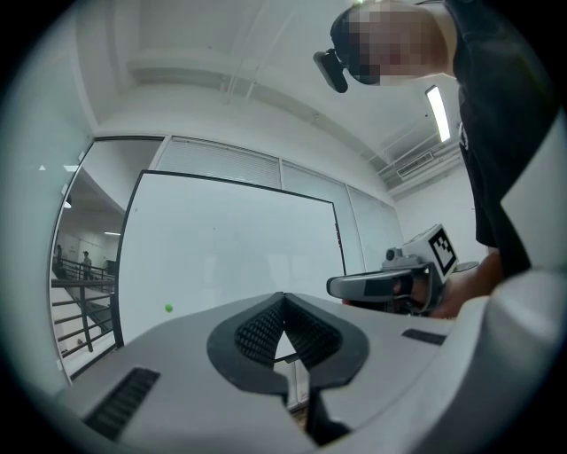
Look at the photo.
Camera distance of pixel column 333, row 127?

Pixel column 333, row 127 sits about 206.8 cm away.

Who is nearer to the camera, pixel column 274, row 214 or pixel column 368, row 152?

It looks like pixel column 274, row 214 is nearer.

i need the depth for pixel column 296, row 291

Maybe 65.9 cm.

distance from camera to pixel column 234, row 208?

Close to 63.5 cm.

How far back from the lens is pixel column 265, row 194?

The camera is 74.1 cm from pixel column 265, row 194.

